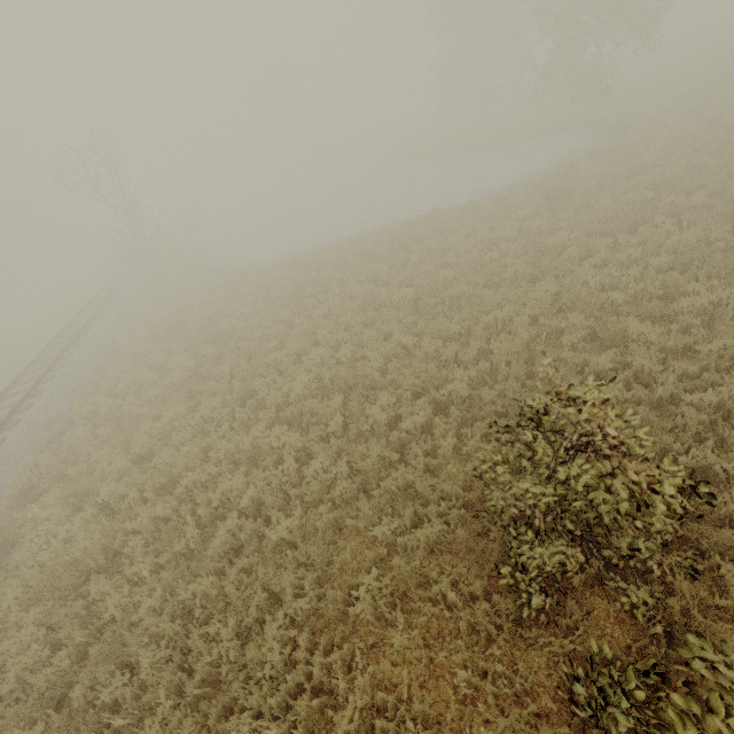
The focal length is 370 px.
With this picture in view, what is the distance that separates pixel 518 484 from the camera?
12.5 feet

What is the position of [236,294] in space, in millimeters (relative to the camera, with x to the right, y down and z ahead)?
(-5786, -3237, 16312)

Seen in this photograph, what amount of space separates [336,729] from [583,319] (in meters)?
7.97

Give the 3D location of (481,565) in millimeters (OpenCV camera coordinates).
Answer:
(1572, 2741, 5055)

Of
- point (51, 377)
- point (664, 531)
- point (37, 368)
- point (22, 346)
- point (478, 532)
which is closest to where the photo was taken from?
point (664, 531)

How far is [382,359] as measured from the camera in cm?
930

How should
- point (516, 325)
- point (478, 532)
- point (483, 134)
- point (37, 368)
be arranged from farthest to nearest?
point (483, 134) → point (37, 368) → point (516, 325) → point (478, 532)

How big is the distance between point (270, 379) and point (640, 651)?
8893mm

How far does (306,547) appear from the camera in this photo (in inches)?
224

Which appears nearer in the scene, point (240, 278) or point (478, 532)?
point (478, 532)

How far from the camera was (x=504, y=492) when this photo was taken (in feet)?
13.2

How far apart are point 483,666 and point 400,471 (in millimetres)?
2754

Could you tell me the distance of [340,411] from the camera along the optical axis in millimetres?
8195

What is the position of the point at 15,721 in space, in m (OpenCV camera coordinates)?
(-4.64, 4.69, 4.85)

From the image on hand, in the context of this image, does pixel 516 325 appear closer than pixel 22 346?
Yes

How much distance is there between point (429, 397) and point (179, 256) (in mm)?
28321

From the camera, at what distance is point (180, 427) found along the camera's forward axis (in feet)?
31.8

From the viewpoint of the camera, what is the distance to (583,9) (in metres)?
21.2

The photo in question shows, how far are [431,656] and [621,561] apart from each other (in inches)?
98.4

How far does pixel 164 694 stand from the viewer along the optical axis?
4.60 m

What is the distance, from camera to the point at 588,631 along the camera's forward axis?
13.1 ft

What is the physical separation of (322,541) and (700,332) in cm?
733

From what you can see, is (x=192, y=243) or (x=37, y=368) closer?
(x=37, y=368)
